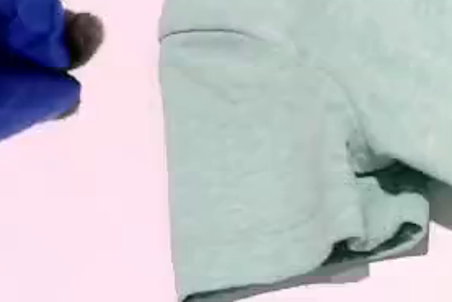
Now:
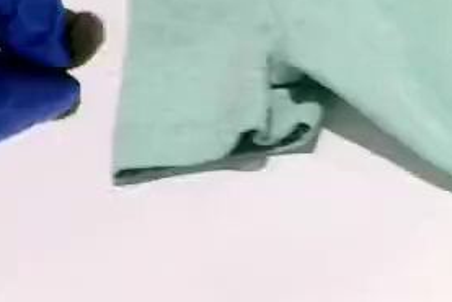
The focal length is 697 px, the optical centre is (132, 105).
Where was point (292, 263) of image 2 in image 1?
out of view
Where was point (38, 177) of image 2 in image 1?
[106, 218]
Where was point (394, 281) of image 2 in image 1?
out of view
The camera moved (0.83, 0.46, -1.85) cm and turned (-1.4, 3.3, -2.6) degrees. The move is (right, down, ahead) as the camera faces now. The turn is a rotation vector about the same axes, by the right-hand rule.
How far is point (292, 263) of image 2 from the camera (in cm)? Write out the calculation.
Match in image 1: out of view, so can't triangulate
Depth ≈ 16.2 cm
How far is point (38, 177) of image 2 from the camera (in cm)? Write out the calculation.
Match in image 1: (106, 218)
Lens distortion: too large to triangulate
Depth ≈ 20.2 cm
